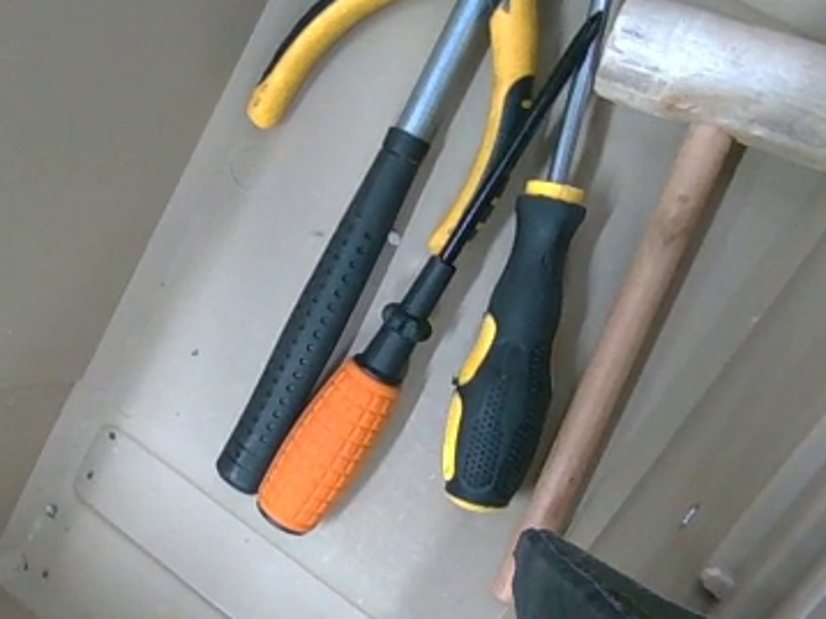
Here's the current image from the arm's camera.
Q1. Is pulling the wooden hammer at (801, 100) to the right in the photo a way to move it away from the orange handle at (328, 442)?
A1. yes

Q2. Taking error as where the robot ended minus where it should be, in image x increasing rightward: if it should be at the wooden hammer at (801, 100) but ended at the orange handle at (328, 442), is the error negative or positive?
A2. negative

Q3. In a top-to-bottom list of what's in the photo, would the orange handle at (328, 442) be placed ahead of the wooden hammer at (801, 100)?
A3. no

